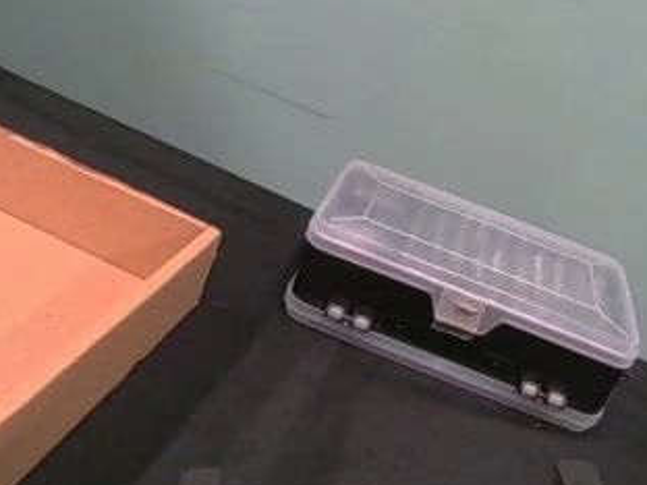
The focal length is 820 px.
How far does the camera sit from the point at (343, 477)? Approx. 30.8cm
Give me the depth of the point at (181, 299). Approx. 34.2cm
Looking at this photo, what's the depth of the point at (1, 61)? Approx. 84.4cm
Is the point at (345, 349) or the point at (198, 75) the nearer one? The point at (345, 349)
